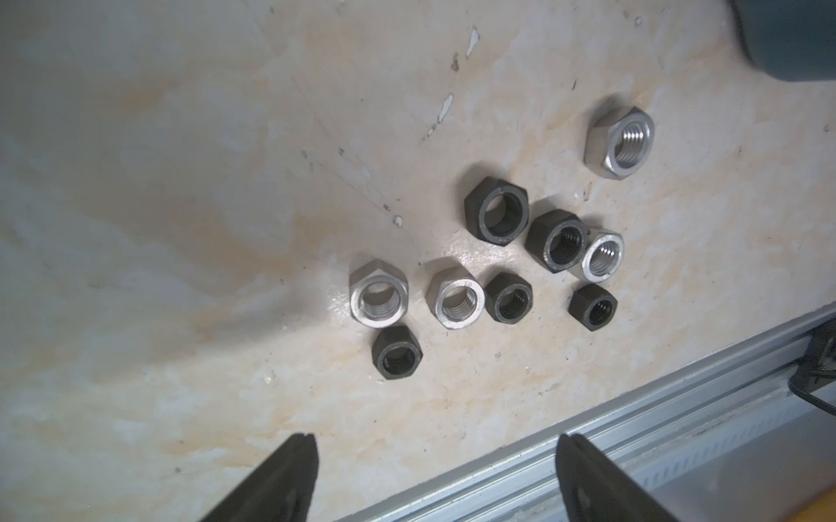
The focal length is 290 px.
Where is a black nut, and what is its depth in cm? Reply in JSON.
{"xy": [503, 211], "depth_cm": 12.4}
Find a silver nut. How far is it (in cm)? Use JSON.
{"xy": [619, 142], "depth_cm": 12.8}
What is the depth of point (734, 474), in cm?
32.3
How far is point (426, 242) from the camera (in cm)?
12.7
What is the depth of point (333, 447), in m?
0.156
